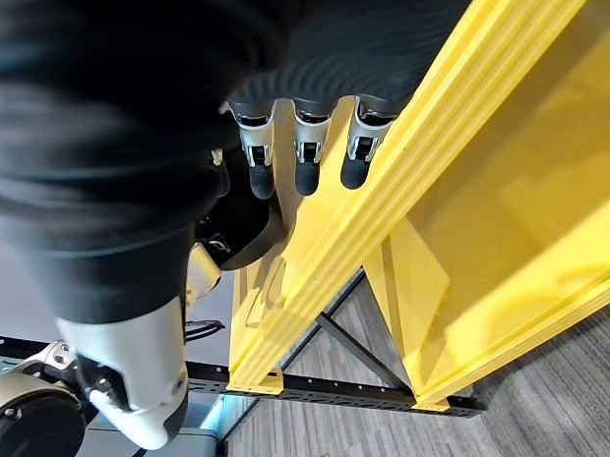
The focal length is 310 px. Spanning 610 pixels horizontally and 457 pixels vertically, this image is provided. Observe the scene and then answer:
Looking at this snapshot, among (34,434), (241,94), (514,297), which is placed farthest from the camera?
(514,297)

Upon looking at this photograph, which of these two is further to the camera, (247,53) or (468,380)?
(468,380)

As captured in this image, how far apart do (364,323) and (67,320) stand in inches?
38.15

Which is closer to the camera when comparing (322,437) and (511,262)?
(511,262)

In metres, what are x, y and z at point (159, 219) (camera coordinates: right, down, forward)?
(-0.027, -0.002, 0.056)

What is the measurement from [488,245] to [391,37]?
536mm

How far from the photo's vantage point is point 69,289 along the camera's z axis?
0.059m

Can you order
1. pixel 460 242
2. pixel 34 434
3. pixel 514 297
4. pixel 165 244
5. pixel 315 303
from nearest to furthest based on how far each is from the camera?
pixel 165 244 → pixel 34 434 → pixel 315 303 → pixel 514 297 → pixel 460 242

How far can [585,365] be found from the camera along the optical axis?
500 millimetres

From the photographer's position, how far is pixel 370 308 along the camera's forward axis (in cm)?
96.2

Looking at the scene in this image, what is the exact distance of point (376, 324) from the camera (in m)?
0.920

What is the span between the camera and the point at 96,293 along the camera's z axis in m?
0.062

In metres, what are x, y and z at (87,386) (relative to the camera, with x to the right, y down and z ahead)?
(-0.061, 0.045, 0.083)

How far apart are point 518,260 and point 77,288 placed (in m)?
0.557

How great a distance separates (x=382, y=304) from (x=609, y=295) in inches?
14.90

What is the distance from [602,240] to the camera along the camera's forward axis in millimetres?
400

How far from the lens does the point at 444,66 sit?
21.7cm

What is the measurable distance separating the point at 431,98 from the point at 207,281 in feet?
0.984

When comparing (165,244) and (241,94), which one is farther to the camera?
(241,94)

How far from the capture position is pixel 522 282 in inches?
18.26

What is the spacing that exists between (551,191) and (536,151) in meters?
0.073

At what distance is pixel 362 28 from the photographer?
71mm

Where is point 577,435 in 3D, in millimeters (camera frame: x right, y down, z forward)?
(423, 323, 478)
